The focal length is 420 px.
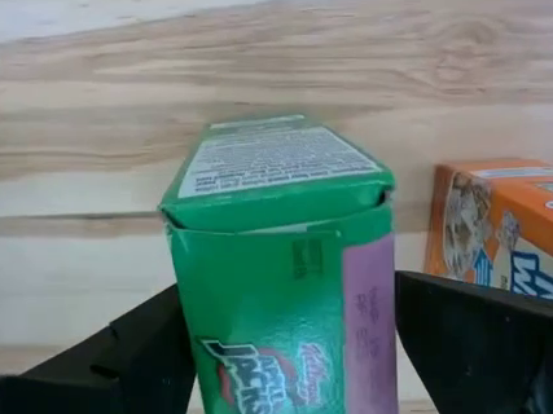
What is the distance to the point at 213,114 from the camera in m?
0.18

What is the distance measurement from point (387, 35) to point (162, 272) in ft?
0.48

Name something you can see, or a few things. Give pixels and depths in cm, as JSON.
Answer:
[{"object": "small green cardboard cereal box", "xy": [281, 281], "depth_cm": 7.2}]

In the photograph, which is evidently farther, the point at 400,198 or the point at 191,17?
the point at 400,198

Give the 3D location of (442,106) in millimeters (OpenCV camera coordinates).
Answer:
(71, -43, 185)

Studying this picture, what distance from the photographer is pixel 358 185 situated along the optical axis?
2.76 inches

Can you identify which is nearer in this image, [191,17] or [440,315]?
[440,315]

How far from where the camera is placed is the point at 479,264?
0.526 feet

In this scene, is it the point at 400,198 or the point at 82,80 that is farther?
the point at 400,198

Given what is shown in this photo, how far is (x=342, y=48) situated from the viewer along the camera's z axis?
17.4 cm

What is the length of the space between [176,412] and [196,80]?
0.13 metres

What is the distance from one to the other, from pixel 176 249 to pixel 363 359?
4.2 cm

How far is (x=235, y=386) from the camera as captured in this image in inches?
3.08

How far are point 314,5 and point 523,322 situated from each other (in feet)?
0.47

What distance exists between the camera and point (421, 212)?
0.20m

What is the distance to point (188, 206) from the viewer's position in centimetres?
6.9

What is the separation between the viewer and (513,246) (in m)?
0.14

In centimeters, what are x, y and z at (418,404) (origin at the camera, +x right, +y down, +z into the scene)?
(8.1, 11.3, 23.9)
